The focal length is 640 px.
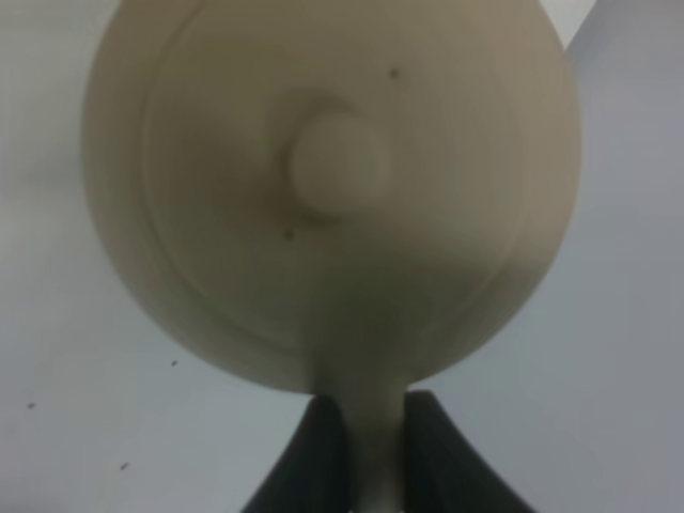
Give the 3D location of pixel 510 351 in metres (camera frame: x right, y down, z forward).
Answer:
(0.124, 0.066, 0.469)

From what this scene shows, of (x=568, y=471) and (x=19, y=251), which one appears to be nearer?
(x=19, y=251)

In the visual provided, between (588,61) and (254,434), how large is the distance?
329 millimetres

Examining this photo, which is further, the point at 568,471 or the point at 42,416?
the point at 568,471

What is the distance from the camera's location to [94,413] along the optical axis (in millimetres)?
287

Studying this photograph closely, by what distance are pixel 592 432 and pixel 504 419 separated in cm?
5.9

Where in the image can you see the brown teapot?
(332, 182)

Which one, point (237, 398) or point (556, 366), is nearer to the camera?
point (237, 398)

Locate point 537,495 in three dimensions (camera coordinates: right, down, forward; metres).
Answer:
(0.141, 0.169, 0.466)

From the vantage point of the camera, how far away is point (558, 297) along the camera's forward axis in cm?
45.5

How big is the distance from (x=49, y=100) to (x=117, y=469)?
0.215 meters

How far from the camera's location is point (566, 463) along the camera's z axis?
0.453m

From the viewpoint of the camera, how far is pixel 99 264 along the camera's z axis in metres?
0.233

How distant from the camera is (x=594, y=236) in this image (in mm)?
445

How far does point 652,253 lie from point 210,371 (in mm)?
302

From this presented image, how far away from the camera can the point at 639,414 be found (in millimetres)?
448

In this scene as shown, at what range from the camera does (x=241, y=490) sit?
470mm

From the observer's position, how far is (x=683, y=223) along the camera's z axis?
43.1 centimetres
